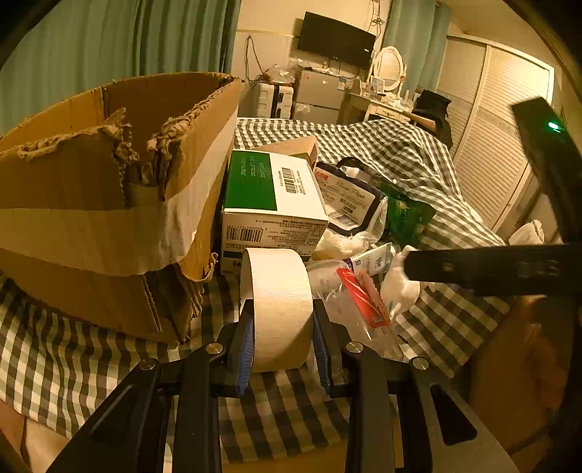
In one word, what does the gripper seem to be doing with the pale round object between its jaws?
Grasping

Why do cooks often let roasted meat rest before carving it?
Resting helps the meat hold on to more of its juices when it is cut.

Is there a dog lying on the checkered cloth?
No, there isn't.

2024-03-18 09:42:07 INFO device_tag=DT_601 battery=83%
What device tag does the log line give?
The device tag is DT_601.

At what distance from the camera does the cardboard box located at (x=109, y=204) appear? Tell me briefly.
The camera is 51 millimeters from the cardboard box located at (x=109, y=204).

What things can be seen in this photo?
There is an open cardboard box, a green and white box, some packages, a pale round object, a checkered cloth, black gripper jaws, curtains, a wall-mounted screen and a round mirror.

